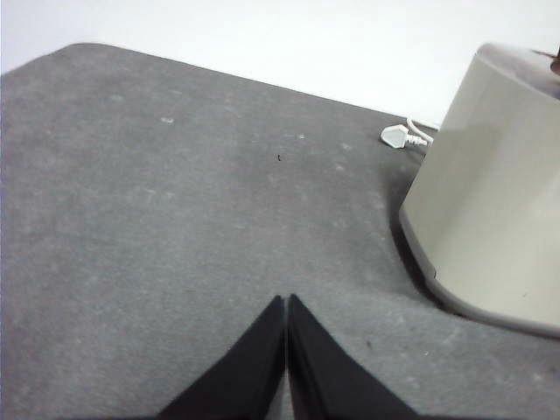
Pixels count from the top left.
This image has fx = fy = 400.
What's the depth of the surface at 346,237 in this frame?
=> 375 millimetres.
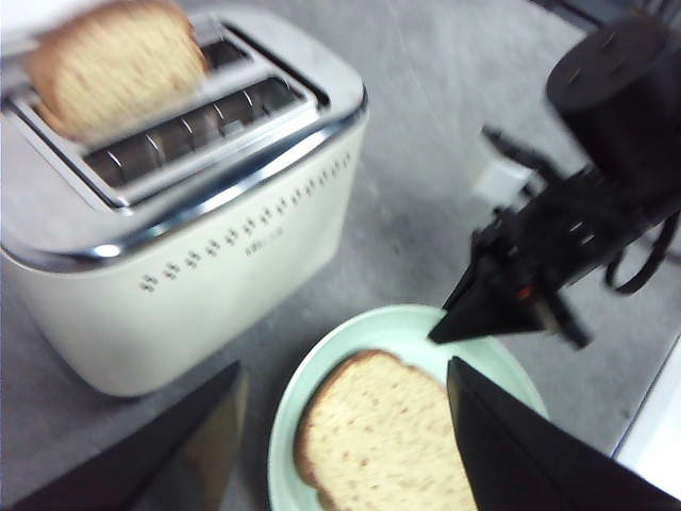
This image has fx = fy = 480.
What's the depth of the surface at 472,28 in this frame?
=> 840 millimetres.
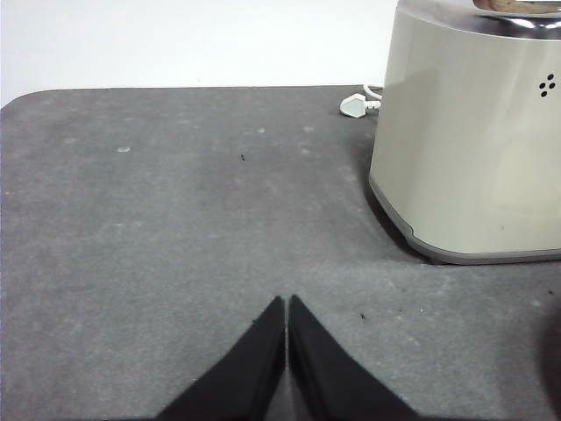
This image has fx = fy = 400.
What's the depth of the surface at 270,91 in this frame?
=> 691 millimetres.
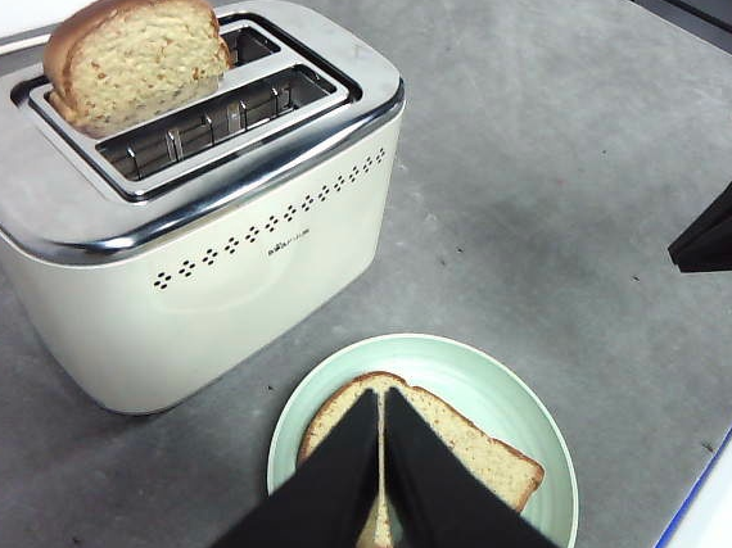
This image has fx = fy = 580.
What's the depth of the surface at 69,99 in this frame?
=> 317 millimetres.
